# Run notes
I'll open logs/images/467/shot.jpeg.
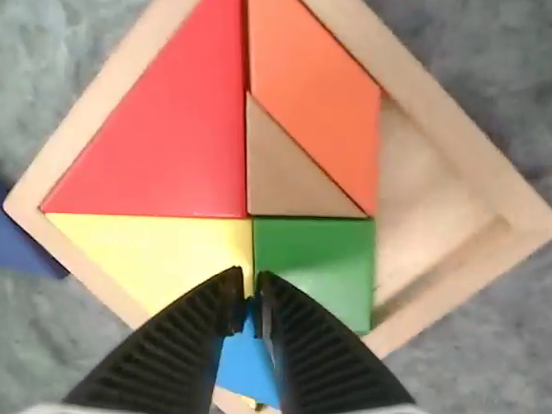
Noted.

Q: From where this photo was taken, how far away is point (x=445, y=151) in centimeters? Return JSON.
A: {"answer_cm": 11.7}
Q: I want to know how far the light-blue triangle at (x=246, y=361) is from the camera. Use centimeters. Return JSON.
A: {"answer_cm": 12.9}
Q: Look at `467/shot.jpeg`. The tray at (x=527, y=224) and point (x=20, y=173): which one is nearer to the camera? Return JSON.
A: {"answer": "tray at (x=527, y=224)"}
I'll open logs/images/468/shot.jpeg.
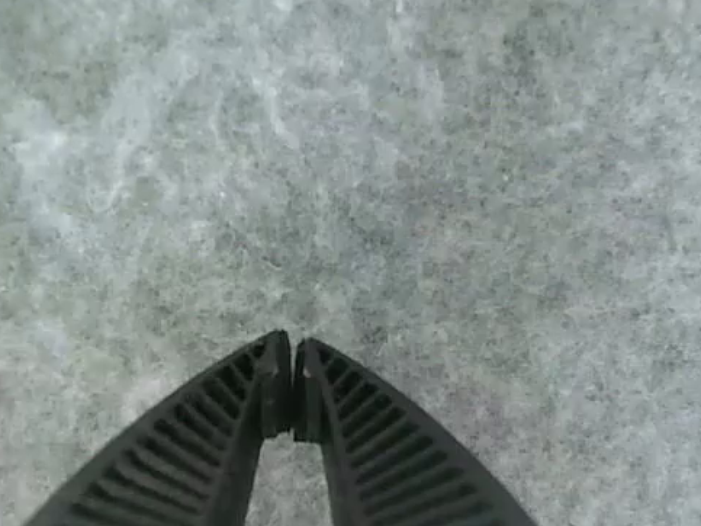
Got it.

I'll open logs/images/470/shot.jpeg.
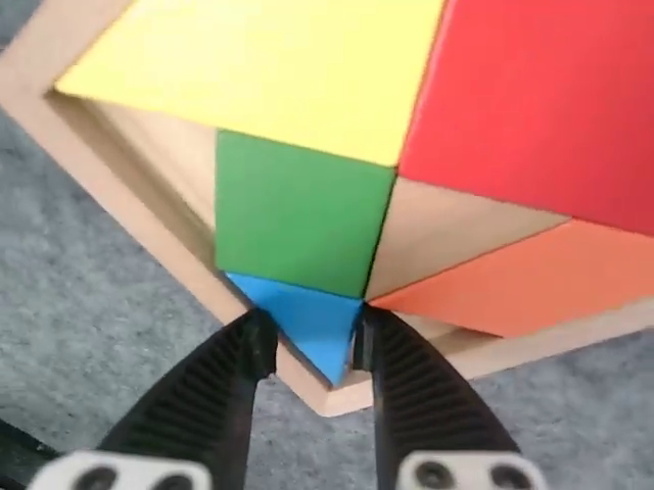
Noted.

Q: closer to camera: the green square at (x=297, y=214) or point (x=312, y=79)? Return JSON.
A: {"answer": "point (x=312, y=79)"}
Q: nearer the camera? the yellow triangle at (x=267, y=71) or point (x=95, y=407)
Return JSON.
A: {"answer": "yellow triangle at (x=267, y=71)"}
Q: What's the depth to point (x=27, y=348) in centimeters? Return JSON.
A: {"answer_cm": 16.7}
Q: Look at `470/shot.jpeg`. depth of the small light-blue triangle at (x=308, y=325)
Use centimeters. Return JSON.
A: {"answer_cm": 13.8}
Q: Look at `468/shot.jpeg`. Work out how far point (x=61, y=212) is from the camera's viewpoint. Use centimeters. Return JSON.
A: {"answer_cm": 12.9}
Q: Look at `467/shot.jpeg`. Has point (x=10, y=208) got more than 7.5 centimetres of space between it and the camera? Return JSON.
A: {"answer": true}
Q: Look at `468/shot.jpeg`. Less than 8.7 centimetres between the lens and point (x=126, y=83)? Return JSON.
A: {"answer": false}
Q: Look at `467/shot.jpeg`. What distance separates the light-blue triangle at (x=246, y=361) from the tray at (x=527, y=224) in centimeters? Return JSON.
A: {"answer_cm": 8.8}
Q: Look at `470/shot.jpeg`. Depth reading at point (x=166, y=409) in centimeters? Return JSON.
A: {"answer_cm": 8.7}
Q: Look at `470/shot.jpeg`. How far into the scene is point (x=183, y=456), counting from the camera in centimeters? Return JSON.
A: {"answer_cm": 7.8}
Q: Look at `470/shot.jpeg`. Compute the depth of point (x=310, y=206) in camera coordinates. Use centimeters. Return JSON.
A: {"answer_cm": 11.2}
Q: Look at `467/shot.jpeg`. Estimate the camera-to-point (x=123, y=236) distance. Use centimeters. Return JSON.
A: {"answer_cm": 13.3}
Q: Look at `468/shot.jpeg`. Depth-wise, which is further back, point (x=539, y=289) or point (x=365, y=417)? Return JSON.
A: {"answer": "point (x=539, y=289)"}
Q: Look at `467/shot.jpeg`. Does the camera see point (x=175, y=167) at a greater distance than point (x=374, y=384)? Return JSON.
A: {"answer": true}
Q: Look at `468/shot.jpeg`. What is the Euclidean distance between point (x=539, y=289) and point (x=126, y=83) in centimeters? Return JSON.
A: {"answer_cm": 9.7}
